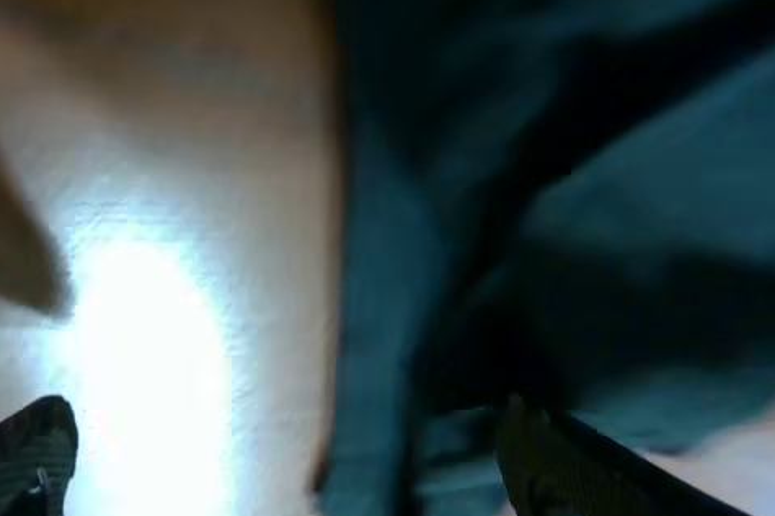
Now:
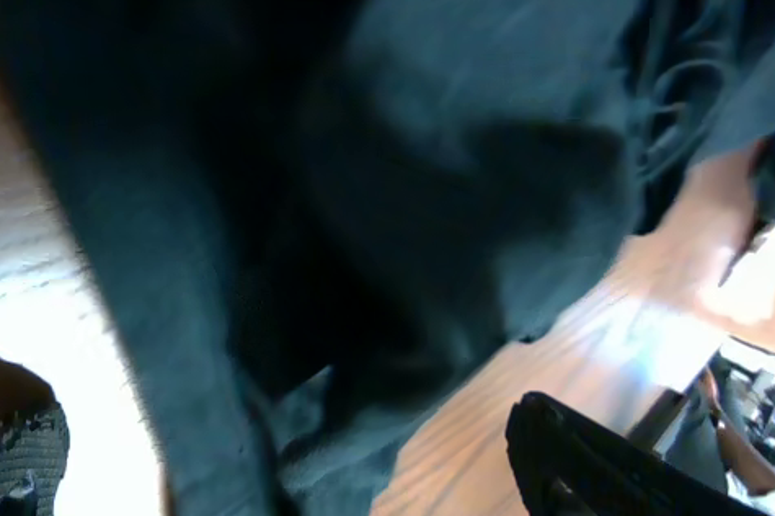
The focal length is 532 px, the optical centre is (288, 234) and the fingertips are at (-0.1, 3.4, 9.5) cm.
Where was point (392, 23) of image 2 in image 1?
[618, 168]
